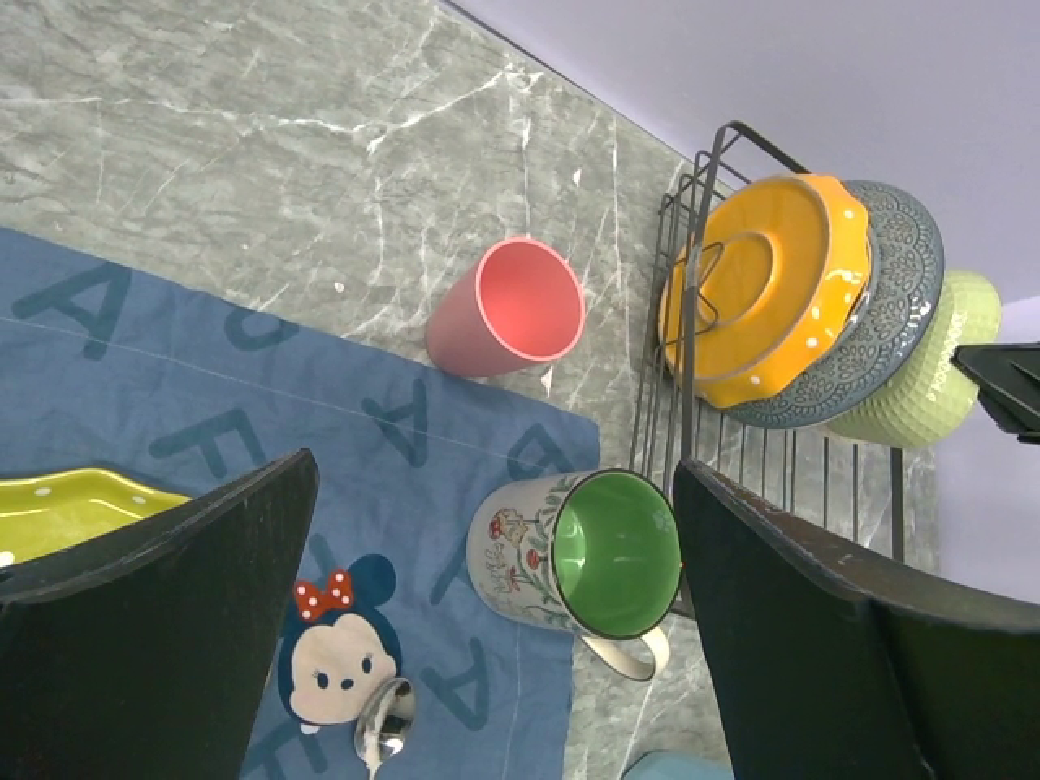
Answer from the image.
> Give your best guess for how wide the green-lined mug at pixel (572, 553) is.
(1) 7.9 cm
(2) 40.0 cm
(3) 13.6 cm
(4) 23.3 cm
3
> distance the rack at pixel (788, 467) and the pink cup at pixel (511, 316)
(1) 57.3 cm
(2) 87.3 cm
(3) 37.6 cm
3
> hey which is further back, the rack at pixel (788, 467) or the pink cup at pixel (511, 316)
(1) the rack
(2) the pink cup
1
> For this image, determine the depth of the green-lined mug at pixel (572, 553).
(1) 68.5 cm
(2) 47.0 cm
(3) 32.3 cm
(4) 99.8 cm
2
